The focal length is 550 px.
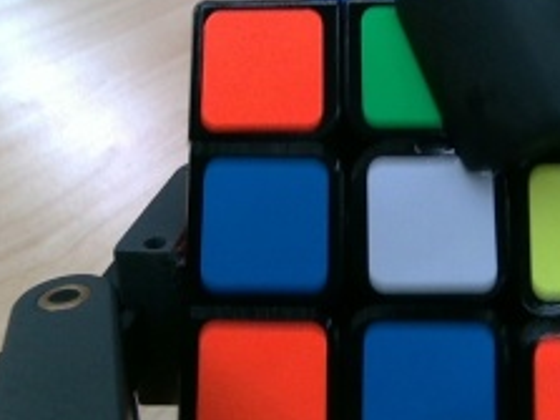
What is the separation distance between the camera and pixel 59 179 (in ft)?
0.87

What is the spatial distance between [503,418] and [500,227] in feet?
0.09

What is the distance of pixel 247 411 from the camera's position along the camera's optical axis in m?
0.07

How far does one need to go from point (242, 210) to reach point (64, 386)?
2.8cm

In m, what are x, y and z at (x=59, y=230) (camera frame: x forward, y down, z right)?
(0.242, 0.008, -0.092)

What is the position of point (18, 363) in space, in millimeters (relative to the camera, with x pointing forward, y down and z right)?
(65, 17, -29)

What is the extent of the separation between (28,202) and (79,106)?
0.235ft

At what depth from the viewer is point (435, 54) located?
0.247 ft

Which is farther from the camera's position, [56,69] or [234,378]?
[56,69]

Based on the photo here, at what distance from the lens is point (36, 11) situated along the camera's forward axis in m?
0.40

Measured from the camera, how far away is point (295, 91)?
7.1cm

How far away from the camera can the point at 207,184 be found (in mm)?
74

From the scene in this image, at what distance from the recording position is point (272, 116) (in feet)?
0.23

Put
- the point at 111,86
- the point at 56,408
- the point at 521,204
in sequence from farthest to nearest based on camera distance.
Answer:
the point at 111,86, the point at 521,204, the point at 56,408

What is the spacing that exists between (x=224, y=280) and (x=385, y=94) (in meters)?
0.03

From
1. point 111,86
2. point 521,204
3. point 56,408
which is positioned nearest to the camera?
point 56,408

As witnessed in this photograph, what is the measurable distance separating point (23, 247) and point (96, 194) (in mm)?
36

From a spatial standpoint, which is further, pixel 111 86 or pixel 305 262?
pixel 111 86

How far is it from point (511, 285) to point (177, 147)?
21.2cm

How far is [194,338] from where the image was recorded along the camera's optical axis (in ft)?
0.25

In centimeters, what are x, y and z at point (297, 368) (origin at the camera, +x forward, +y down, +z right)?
(7.3, 2.1, 0.3)

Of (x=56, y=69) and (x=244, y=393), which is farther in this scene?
(x=56, y=69)

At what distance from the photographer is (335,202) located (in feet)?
0.23
